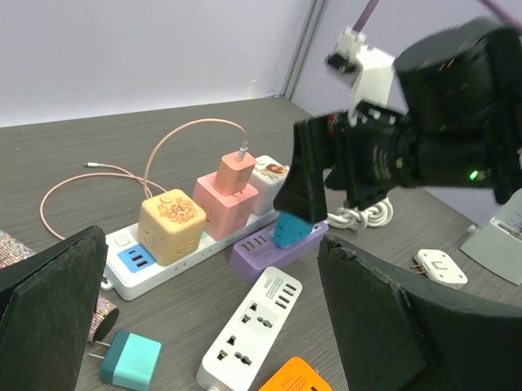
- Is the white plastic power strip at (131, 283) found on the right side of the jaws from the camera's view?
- no
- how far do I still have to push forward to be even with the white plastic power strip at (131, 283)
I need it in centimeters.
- about 9.0 cm
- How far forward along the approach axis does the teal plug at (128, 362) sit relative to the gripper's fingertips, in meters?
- about 0.008 m
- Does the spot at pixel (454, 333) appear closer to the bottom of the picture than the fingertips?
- yes
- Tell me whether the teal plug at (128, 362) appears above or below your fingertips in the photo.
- below
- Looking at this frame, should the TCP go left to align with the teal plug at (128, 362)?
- yes
